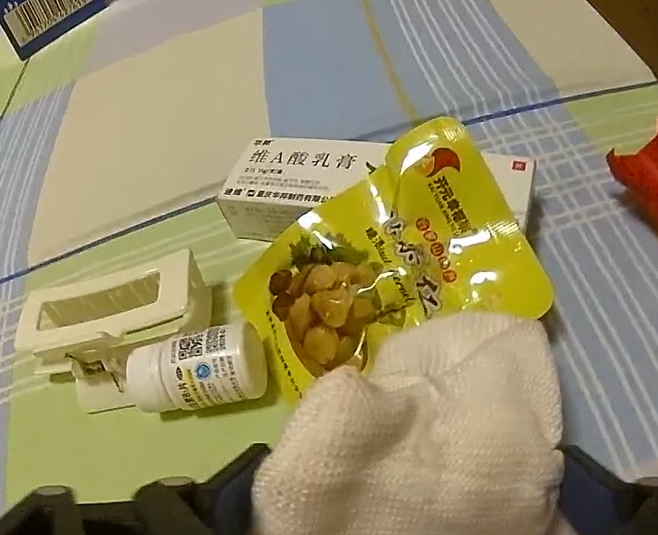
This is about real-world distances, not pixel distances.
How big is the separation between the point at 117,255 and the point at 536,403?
20.9 centimetres

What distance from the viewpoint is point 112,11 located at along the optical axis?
1.440 ft

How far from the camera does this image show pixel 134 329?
7.94 inches

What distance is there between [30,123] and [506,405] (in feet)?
1.241

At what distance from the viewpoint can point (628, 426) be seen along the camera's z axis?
0.164 metres

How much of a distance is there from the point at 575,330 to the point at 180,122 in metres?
0.237

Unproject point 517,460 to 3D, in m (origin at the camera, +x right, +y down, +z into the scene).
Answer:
(0.044, 0.045, 0.122)

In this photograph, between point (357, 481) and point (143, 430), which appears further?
point (143, 430)

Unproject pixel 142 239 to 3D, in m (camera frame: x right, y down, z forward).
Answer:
(-0.091, -0.015, 0.266)

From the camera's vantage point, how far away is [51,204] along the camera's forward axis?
30.2cm

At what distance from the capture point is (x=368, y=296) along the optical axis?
0.609ft

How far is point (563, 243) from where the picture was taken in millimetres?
212

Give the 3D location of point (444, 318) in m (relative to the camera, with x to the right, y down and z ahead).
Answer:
(0.031, 0.014, 0.152)

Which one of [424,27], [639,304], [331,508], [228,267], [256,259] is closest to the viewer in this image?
[331,508]

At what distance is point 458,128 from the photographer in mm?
193

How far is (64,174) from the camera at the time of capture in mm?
314

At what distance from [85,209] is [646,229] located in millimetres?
276

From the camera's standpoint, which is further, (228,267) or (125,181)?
(125,181)

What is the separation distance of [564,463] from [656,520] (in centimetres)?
5.0

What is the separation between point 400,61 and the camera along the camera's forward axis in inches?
11.89

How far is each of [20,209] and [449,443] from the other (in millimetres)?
295

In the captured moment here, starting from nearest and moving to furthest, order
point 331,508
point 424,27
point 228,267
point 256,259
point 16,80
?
point 331,508, point 256,259, point 228,267, point 424,27, point 16,80

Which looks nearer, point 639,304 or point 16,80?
point 639,304
